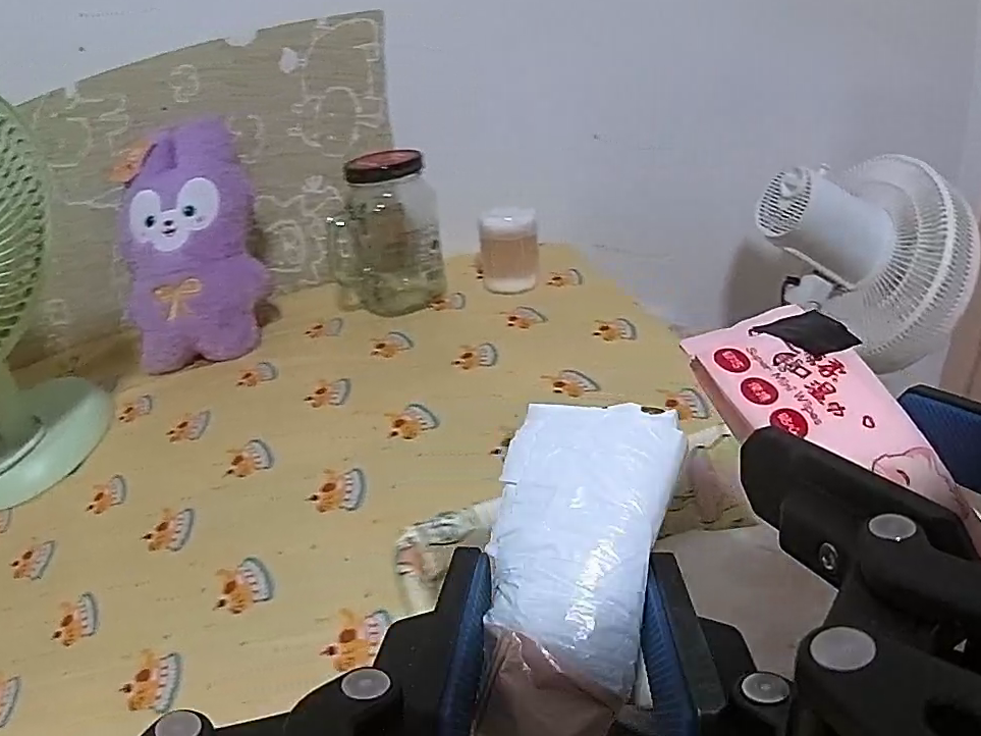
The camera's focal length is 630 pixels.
Looking through the camera, the white plastic-wrapped pack at (588,476) is about 12 cm away.
The span of the white plastic-wrapped pack at (588,476) from edge to edge is 3 cm.
The pink packet at (757,379) lies at a distance from the white plastic-wrapped pack at (588,476) of about 4 cm.
